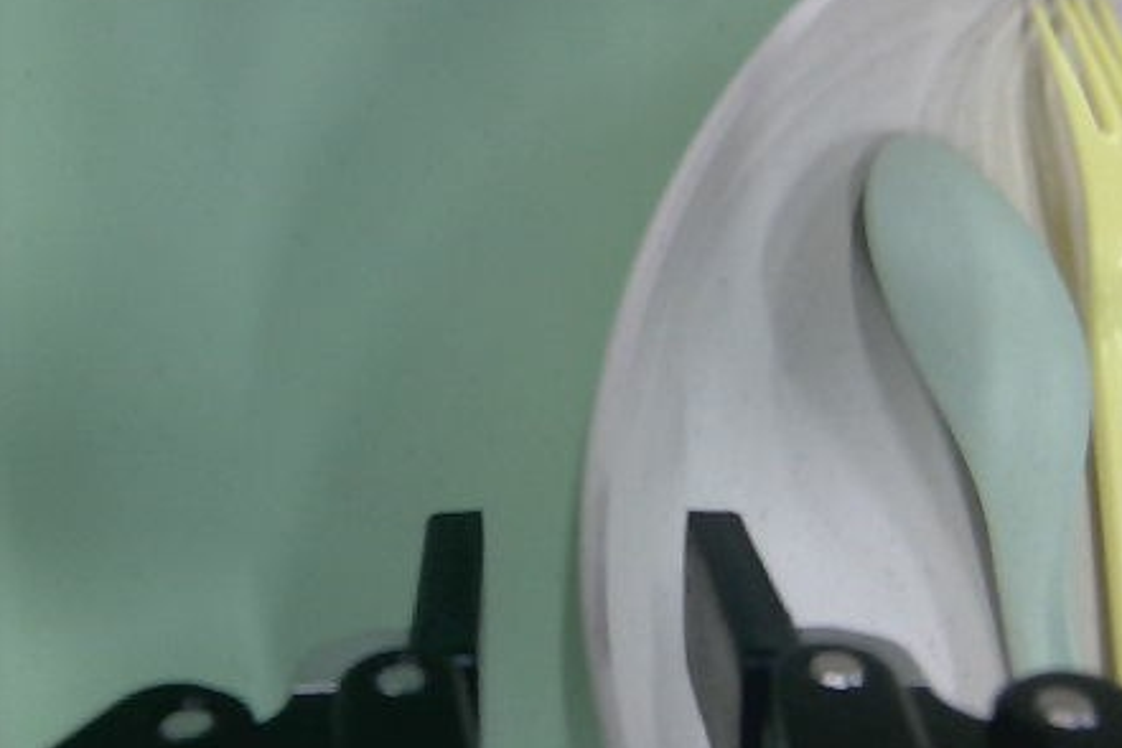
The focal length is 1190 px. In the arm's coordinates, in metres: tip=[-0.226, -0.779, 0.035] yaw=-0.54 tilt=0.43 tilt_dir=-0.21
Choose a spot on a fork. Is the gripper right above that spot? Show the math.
Fork: pixel (1120, 136)
Going straight down, the gripper lands at: (589, 591)
Gap right in the image ~ 0.097 m
Gap up in the image ~ 0.062 m
Image right, in the arm's axes = (cos(yaw), sin(yaw)) = (cos(-0.54), sin(-0.54)) = (0.858, -0.514)
Image up, in the arm's axes = (-sin(yaw), cos(yaw)) = (0.514, 0.858)
Move = gap right * image right + gap up * image up = 0.097 * (0.858, -0.514) + 0.062 * (0.514, 0.858) = (0.115, 0.003) m
New position = tip + move = (-0.226, -0.779) + (0.115, 0.003) = (-0.111, -0.776) m
Length of the move = sqrt(0.115**2 + 0.003**2) = 0.115 m
Lined up (within 0.02 m)? 0.115 >= 0.02, so no
